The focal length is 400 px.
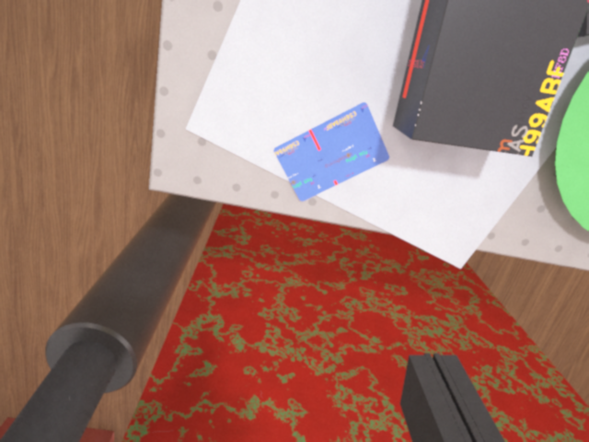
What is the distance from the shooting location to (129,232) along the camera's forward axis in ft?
4.119

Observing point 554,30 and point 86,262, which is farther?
point 86,262

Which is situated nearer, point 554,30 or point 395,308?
point 554,30

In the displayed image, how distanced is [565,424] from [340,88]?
2.212ft

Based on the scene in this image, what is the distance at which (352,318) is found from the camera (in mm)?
799

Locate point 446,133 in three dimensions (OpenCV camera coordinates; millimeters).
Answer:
(106, -61, 280)

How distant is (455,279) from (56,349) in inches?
36.73

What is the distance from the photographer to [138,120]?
3.686ft

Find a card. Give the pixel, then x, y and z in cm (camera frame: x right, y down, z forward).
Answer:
(332, 152), at (3.2, -5.8, 34.1)

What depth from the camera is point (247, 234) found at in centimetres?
105.0

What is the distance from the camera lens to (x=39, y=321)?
54.32 inches

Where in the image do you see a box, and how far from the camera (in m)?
[486,71], 0.265 m

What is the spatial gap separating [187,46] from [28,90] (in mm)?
1031

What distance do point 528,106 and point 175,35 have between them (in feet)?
0.854

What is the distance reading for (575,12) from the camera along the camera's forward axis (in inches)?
9.92

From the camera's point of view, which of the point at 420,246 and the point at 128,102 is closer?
the point at 420,246

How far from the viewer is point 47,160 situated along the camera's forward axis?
3.818 feet

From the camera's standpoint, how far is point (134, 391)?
150.8 cm

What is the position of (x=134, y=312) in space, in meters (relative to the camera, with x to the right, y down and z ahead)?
(-0.169, 0.097, 0.426)
